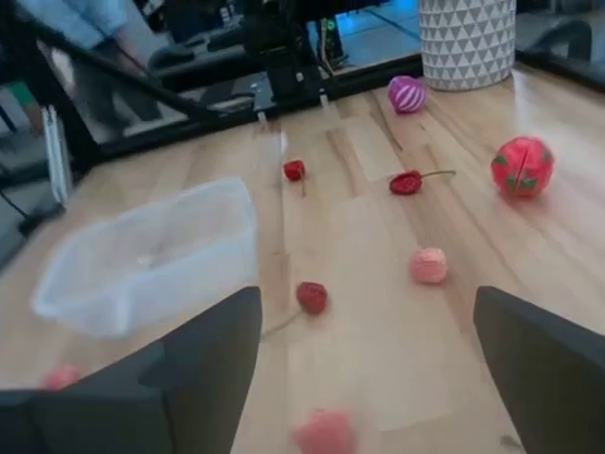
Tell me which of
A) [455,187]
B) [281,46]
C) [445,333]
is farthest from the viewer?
[281,46]

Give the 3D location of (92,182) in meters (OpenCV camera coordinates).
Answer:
(-0.331, -0.071, 0.673)

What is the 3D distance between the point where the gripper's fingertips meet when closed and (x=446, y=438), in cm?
13.6

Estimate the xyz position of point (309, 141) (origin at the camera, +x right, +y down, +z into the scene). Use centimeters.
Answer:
(1.1, -11.7, 56.6)

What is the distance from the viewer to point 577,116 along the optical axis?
0.427 meters

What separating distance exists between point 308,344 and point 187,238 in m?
0.211

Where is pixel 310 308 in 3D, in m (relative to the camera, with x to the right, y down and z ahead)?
(0.006, 0.058, 0.291)

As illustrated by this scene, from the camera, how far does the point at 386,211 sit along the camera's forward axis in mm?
377

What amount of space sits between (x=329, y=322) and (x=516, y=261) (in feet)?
0.459

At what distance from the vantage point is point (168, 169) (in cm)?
63.0

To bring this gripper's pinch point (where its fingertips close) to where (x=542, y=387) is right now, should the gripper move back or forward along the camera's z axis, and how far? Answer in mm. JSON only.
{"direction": "back", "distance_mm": 33}

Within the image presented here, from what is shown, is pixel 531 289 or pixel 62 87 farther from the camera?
pixel 62 87

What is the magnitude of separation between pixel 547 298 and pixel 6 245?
611mm

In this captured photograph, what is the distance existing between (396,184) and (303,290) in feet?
0.525

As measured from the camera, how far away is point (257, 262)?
0.367 m

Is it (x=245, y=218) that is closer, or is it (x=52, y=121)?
(x=245, y=218)

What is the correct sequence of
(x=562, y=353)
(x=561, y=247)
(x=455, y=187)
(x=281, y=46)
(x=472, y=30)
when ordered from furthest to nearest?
(x=281, y=46), (x=472, y=30), (x=455, y=187), (x=561, y=247), (x=562, y=353)

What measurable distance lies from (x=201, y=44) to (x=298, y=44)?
513mm

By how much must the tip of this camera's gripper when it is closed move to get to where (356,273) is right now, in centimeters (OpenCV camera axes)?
(2.3, 1.7, 21.0)

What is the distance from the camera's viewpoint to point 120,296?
12.44 inches

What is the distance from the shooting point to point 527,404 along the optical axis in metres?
0.080

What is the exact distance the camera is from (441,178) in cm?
39.7

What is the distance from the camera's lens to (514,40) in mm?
556

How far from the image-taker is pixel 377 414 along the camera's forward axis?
219 mm

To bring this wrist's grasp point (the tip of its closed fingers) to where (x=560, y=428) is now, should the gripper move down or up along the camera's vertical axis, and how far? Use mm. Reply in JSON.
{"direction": "down", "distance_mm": 18}

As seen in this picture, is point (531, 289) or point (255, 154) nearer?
point (531, 289)

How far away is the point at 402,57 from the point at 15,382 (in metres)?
0.702
